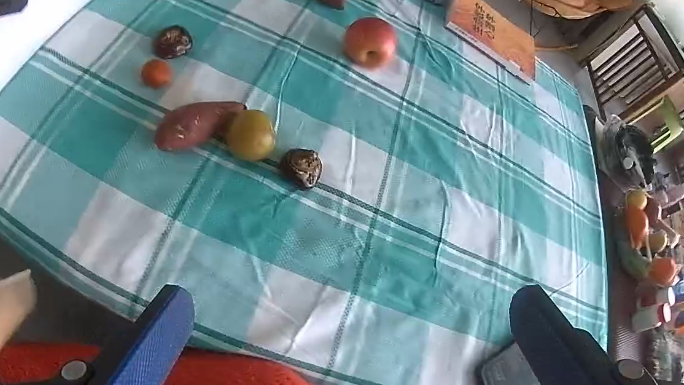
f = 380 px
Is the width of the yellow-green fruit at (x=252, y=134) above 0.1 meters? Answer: Nope
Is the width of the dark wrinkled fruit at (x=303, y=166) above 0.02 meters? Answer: Yep
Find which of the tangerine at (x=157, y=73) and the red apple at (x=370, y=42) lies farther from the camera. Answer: The red apple is more distant.
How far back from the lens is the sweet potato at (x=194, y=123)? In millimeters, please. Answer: About 320 millimeters.
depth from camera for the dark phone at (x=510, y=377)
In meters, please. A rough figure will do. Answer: I'd say 0.36 meters.
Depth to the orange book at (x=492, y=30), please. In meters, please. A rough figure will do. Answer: It's roughly 0.65 meters from the lens.
